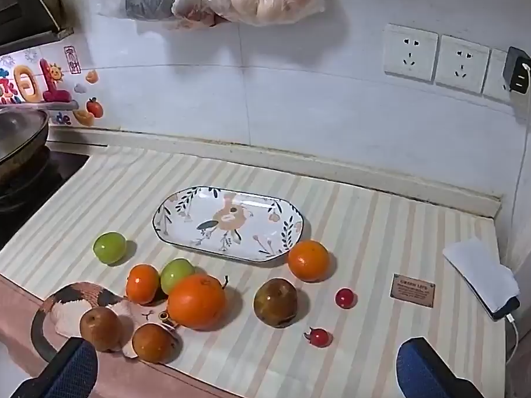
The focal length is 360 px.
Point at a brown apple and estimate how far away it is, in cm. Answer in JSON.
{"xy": [276, 297], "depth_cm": 50.2}
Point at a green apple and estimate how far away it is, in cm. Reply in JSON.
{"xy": [179, 268], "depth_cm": 55.9}
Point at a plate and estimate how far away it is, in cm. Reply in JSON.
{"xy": [202, 218], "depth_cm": 69.7}
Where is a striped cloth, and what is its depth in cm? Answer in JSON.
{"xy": [377, 234], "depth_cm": 64.1}
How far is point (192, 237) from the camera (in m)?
0.663
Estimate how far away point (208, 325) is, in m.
0.515
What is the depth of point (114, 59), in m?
0.746
